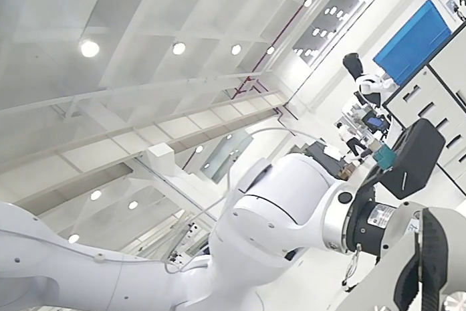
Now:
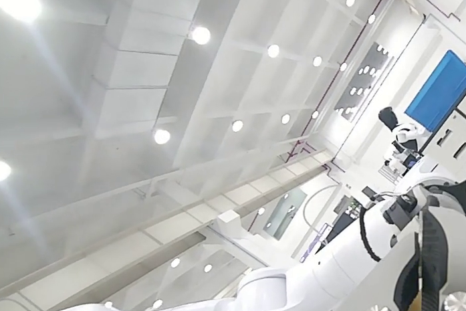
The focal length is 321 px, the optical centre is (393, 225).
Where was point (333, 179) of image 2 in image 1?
[284, 126]
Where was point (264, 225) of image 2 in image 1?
[201, 165]
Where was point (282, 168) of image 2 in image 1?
[227, 104]
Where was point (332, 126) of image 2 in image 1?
[289, 67]
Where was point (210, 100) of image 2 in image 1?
[151, 13]
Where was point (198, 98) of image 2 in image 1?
[137, 9]
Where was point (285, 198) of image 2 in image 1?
[228, 138]
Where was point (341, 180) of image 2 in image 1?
[292, 128]
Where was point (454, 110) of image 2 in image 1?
[426, 65]
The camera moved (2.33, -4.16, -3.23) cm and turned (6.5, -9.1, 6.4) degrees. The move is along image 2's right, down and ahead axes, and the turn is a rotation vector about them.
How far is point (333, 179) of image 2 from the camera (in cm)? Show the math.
Match in image 1: (284, 126)
Lens distortion: small
Corrected for the turn = (284, 126) rotated by (-6.5, 9.1, -6.4) degrees = (333, 177)
Disparity in y = 177 - 179 = -2 px, too small to triangulate
Depth ~ 591.9 cm
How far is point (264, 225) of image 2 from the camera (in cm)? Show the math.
Match in image 1: (201, 165)
Lens distortion: small
Corrected for the turn = (201, 165) rotated by (-6.5, 9.1, -6.4) degrees = (263, 222)
Disparity in y = 222 - 225 = -3 px, too small to triangulate
Depth ~ 599.1 cm
